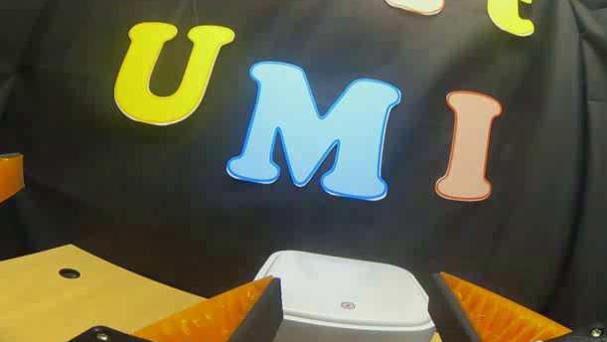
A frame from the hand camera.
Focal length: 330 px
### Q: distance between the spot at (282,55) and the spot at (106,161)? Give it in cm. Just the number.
52.6

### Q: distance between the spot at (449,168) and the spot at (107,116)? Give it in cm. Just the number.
84.8

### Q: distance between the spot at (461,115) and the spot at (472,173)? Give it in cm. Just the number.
16.0

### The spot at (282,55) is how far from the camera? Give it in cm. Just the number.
68.3

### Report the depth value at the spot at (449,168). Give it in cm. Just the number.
67.4

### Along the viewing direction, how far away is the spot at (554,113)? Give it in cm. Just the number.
64.5

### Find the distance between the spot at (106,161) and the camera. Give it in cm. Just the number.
68.3

